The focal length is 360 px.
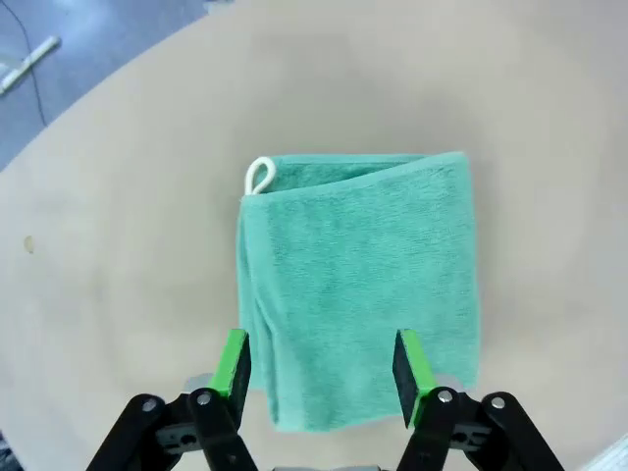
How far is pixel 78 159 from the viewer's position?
275mm

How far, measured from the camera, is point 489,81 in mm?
247

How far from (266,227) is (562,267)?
9.81 inches

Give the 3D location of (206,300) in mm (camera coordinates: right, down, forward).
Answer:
(-87, 48, 274)

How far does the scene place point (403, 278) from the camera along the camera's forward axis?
0.247 meters

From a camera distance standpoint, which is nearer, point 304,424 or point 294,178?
point 304,424

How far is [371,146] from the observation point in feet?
0.845

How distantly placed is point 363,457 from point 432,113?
0.975 feet

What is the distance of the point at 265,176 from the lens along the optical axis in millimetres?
262

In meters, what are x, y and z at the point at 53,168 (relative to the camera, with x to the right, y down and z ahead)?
(-0.259, -0.072, 0.278)

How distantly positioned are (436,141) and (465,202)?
5.3cm

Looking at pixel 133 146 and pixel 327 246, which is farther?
pixel 133 146

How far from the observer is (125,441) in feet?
0.253

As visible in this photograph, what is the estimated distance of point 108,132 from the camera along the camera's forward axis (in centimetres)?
27.2

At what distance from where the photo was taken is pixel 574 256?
25.0 cm

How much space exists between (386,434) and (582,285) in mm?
219

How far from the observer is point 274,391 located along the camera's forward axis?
0.791ft

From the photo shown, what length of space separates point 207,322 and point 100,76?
4.666 feet

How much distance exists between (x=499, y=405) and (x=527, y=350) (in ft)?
0.719

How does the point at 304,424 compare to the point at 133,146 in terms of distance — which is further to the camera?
the point at 133,146

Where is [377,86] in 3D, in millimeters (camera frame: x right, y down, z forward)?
(48, -120, 254)
